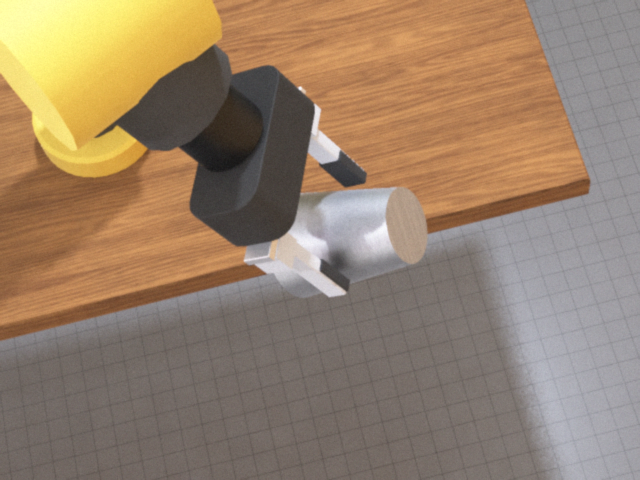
Q: How far away does the cup at [357, 233] sit from the point where this was shot (m)? Return JSON.
A: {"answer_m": 0.83}
Q: From where this photo was taken, how far away is the spot at pixel [49, 135] (m)? Return JSON.
A: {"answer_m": 1.31}
Q: Find the depth of the spot at pixel [538, 111]. Give it in m. Return JSON.
A: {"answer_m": 1.31}
Q: Range to the spot at pixel [106, 416] (m)? Return JSON.
A: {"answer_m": 2.13}
Q: What's the distance to the spot at pixel [210, 460] from the camera position (m)? Return JSON.
A: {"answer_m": 2.08}
Q: Tell me the distance from the viewpoint to the spot at pixel [425, 343]. Give it in m. Return JSON.
A: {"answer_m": 2.13}
Q: Measure the spot at pixel [210, 460] to the cup at [357, 233], straight line. Give it in m. Return JSON.
A: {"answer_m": 1.31}
Q: Using depth, how far is the spot at pixel [106, 416] from the spot at pixel [425, 343] (m)? Return JSON.
A: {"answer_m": 0.50}
